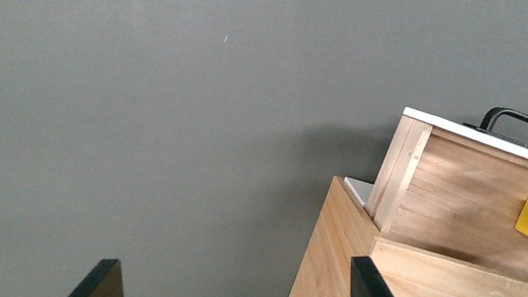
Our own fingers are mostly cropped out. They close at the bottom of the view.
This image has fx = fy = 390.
What's the approach distance from the fingertips to the black bar handle?
[1] 496 millimeters
[2] 133 millimeters
[3] 69 millimeters
[4] 257 millimeters
4

Is the black bar handle left or right of the gripper, and by how much?
[1] right 257 millimeters
[2] left 257 millimeters
1

